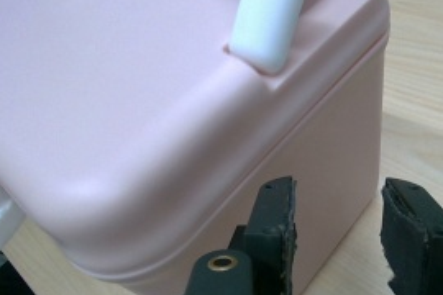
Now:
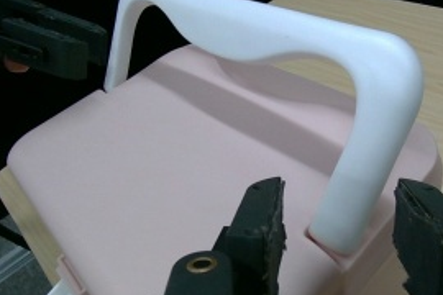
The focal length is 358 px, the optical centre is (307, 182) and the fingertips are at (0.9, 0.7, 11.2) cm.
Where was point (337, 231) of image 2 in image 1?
[259, 43]
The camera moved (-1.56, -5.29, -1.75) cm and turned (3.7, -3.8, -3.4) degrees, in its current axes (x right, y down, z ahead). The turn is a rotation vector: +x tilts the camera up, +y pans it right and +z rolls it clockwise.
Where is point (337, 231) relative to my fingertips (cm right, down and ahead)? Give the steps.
In image 1: (259, 43)
Lens distortion: small
Corrected for the turn = (259, 43) rotated by (-3.7, 3.8, 3.4) degrees = (291, 68)
Disparity in y = 68 − 231 = -163 px
Pixels from centre = 68 − 182 = -114 px
Depth = (focal length × move down − pixels from centre × move ahead) ÷ disparity = (358 × (-5.29) − (-114) × (-1.75)) ÷ (-163) = (-1893.82 − 199.5) ÷ (-163) = -2093.32 ÷ (-163) = 12.8 cm
Right of the camera = (x − centre x) × depth ÷ focal length = (337 − 307) × 12.8 ÷ 358 = 1.1 cm
Down from the camera = (y − centre y) × depth ÷ focal length = (231 − 182) × 12.8 ÷ 358 = 1.8 cm
From the fingertips = (right, down, depth) − fingertips = (1.1, 1.8, 12.8) − (0.9, 0.7, 11.2) = (0.2, 1.1, 1.6) cm
Is that point where the fingertips would close? maybe
